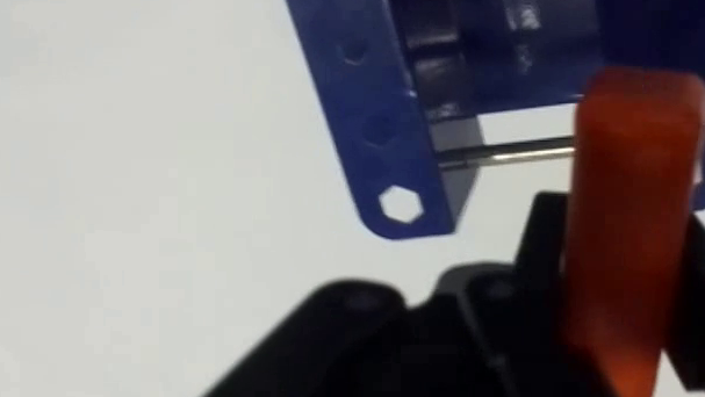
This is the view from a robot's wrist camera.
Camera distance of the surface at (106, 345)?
40.1 centimetres
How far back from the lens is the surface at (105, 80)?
33.0 centimetres
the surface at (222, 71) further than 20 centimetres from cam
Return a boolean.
true
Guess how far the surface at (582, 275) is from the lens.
13.4 centimetres
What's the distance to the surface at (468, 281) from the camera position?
13.4 centimetres
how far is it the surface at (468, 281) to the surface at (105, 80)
23.1 centimetres
